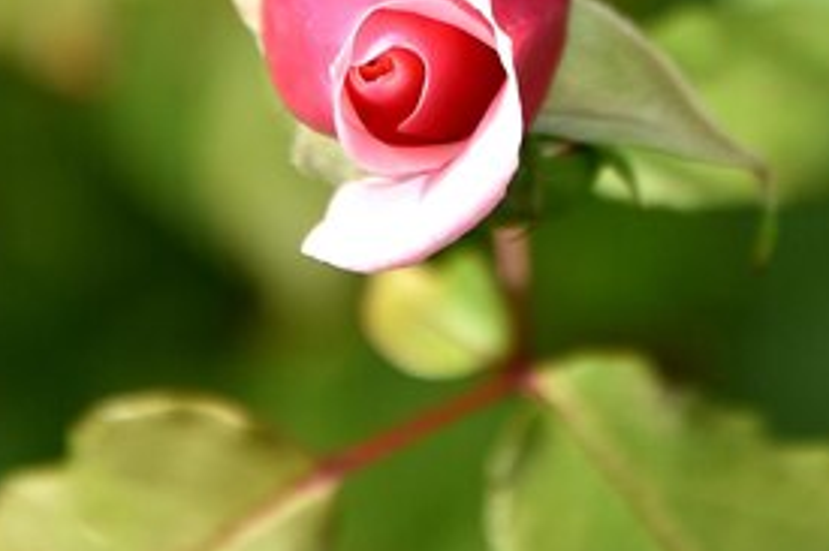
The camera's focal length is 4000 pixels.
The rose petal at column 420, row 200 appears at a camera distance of 29.6cm.
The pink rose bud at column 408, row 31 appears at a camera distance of 30.0cm.
